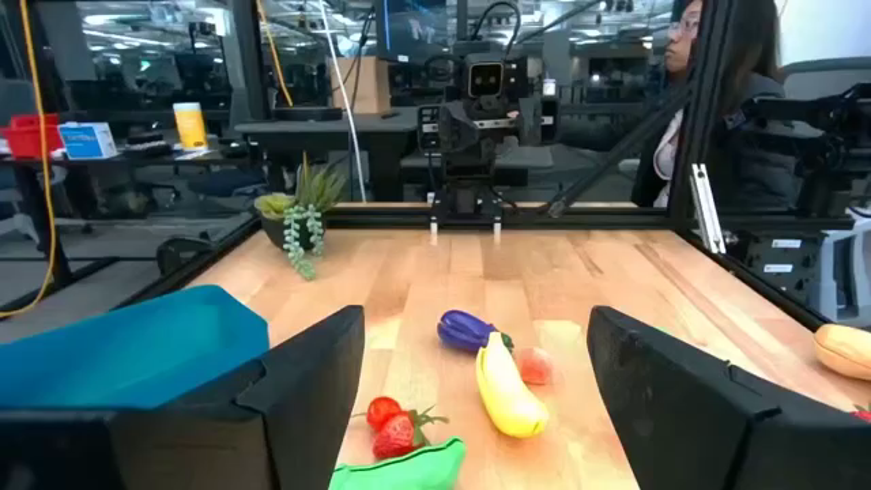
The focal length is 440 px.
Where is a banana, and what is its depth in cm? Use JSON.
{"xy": [515, 409], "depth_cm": 29.5}
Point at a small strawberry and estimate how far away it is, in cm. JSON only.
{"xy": [400, 437], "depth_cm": 28.4}
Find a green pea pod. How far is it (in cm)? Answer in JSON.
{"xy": [425, 470], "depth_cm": 25.3}
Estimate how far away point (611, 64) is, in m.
3.349
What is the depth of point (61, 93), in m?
3.305
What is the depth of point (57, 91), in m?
3.294
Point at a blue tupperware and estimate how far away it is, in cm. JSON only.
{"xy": [138, 354], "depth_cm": 37.7}
